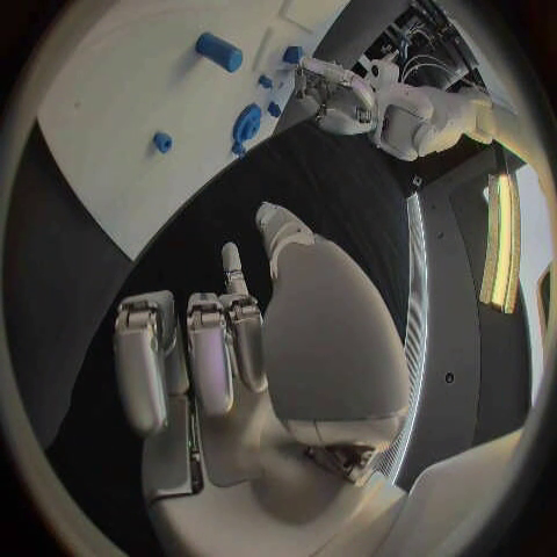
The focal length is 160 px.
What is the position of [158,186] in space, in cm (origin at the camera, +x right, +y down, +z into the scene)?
(-13.9, -8.8, 14.4)

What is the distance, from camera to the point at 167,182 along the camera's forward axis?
0.157 meters

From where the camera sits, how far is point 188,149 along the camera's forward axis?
15.0 cm

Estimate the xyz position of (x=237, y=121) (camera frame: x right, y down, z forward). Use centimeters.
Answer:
(-5.8, -19.5, 19.1)

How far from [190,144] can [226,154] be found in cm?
10.9

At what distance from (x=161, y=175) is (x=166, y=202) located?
4.8cm

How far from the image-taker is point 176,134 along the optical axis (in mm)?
116

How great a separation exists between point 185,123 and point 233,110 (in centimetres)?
8.8

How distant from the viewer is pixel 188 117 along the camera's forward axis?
0.372 feet

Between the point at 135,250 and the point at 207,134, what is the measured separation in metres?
0.163

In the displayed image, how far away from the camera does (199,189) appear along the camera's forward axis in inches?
9.63

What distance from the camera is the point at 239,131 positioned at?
8.02 inches

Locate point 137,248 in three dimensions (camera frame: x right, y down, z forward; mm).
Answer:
(-199, -34, 173)

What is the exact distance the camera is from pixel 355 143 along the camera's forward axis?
1.402 metres

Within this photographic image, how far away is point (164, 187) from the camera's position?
0.511 feet

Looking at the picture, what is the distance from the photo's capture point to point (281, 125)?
0.352 metres
